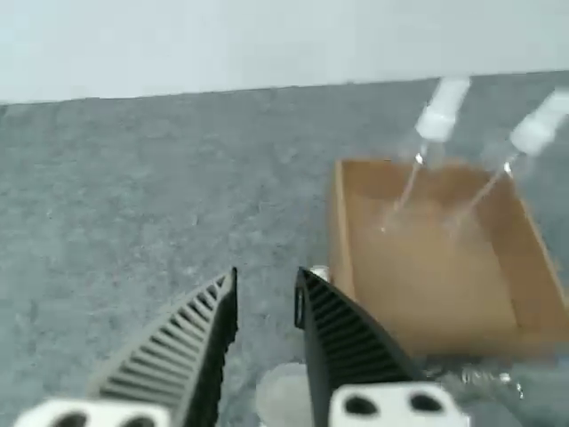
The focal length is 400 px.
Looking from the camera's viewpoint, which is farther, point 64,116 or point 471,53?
point 471,53

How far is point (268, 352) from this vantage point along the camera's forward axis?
0.297m

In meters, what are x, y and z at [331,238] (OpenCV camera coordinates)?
(0.041, 0.019, 0.340)

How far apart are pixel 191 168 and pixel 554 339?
0.333 metres

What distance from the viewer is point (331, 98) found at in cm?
48.9

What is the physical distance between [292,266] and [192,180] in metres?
0.136

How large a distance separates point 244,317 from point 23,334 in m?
0.163

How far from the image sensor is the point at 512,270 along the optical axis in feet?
1.095

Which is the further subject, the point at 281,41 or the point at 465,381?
the point at 281,41

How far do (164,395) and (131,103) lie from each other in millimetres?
443

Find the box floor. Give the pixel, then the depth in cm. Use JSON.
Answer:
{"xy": [436, 277], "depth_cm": 34.2}

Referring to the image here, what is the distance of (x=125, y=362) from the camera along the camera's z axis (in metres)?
0.086

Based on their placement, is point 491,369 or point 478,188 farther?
point 478,188

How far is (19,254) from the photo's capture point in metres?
0.337

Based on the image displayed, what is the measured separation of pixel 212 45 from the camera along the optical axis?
44.0cm

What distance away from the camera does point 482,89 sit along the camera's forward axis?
1.696 feet

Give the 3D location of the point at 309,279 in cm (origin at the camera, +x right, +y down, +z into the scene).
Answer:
(0.8, 1.9, 12.2)

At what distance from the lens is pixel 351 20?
1.474ft
